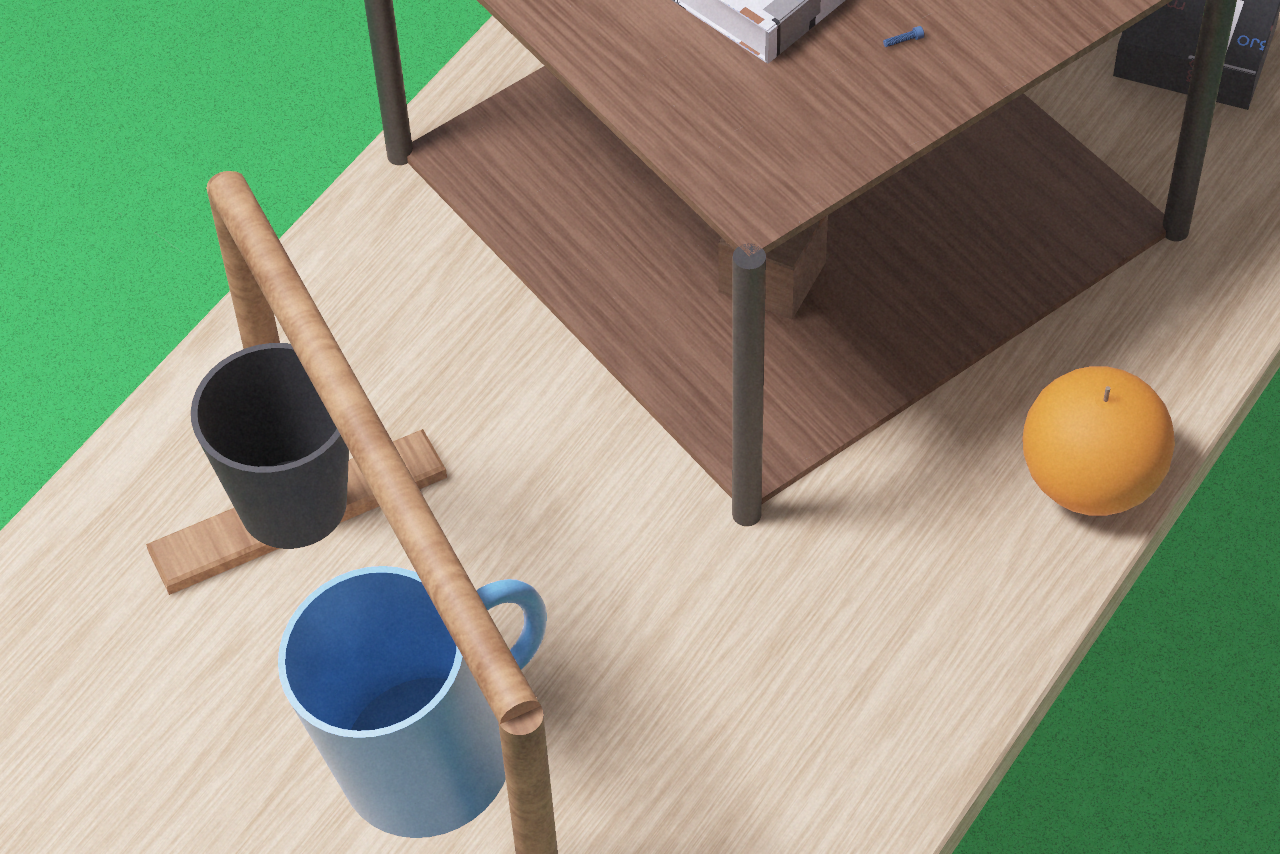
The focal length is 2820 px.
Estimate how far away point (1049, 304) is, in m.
1.567
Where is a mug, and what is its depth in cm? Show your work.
Pixel: (384, 677)
Edges: (317, 746), (466, 664)
Span in pixels = sqrt((466 - 317)**2 + (746 - 664)**2) = 170 px
Actual span ~ 7.1 cm
Distance from the camera = focal length * actual span / span in pixels = 2820 * 7.1 / 170 = 117.8 cm
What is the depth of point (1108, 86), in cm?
166.8
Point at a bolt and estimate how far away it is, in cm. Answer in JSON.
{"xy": [905, 36], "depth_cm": 139.5}
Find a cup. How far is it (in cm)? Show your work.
Pixel: (270, 429)
Edges: (226, 358), (323, 537)
Span in pixels = sqrt((323 - 226)**2 + (537 - 358)**2) = 204 px
Actual span ~ 9.4 cm
Distance from the camera = focal length * actual span / span in pixels = 2820 * 9.4 / 204 = 129.9 cm
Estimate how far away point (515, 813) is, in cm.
117.1
